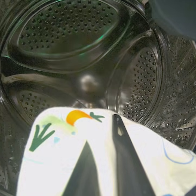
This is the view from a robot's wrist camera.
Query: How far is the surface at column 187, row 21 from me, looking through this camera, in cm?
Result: 8.4 cm, roughly.
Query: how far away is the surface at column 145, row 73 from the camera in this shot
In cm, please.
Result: It's 41.7 cm away.
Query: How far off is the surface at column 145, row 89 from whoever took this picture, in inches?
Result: Its depth is about 17.2 in.
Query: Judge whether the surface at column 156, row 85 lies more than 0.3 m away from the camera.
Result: Yes
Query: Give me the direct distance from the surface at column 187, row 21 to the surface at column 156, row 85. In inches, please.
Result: I'd say 14.6 in.
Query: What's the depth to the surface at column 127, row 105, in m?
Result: I'd say 0.455 m.
